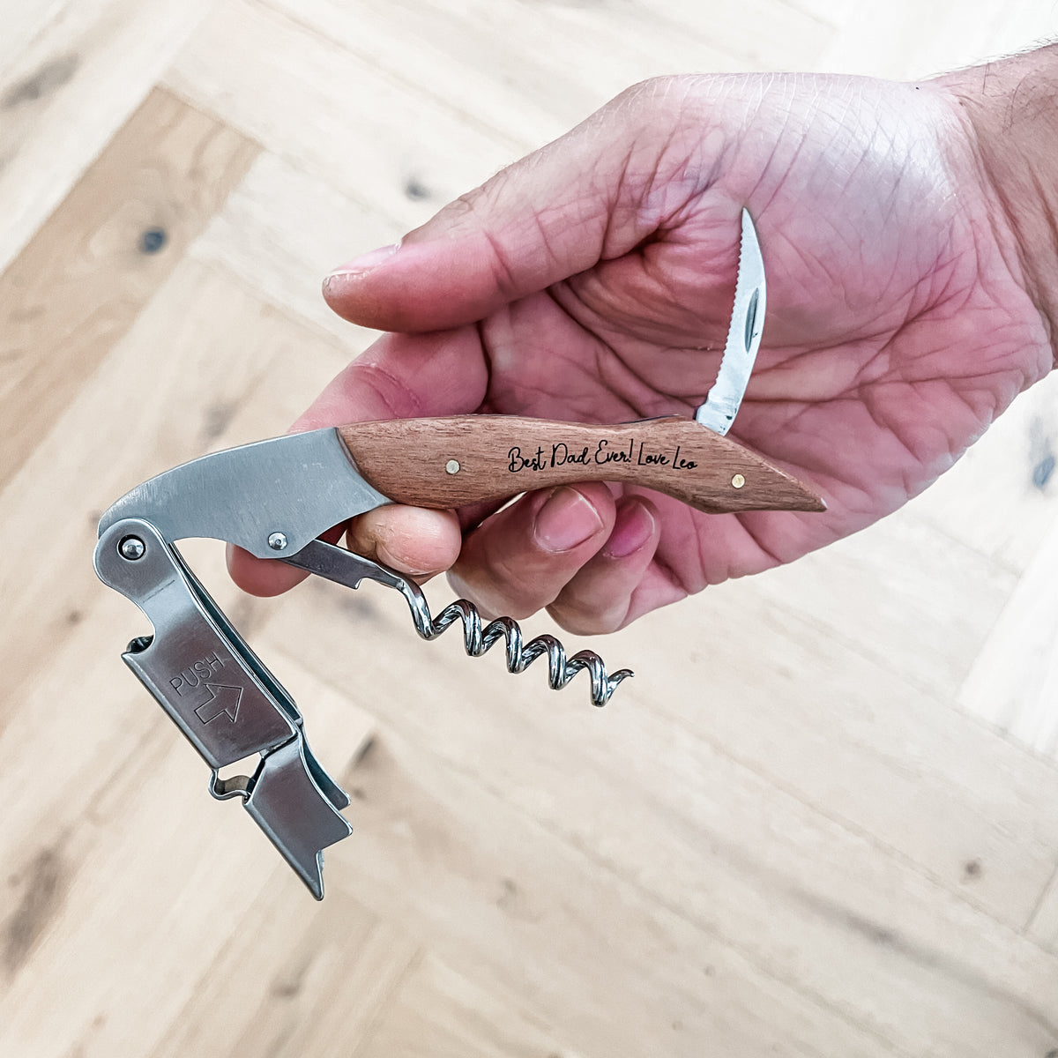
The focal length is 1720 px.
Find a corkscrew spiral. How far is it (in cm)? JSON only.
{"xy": [470, 619], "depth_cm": 29.1}
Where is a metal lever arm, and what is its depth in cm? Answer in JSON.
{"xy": [222, 696], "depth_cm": 27.2}
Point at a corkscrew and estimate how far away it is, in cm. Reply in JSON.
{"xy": [365, 481], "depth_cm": 27.6}
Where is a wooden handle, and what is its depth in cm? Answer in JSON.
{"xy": [562, 461], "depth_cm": 27.5}
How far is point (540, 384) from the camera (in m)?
0.313
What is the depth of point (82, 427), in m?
0.373
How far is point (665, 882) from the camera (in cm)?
35.5
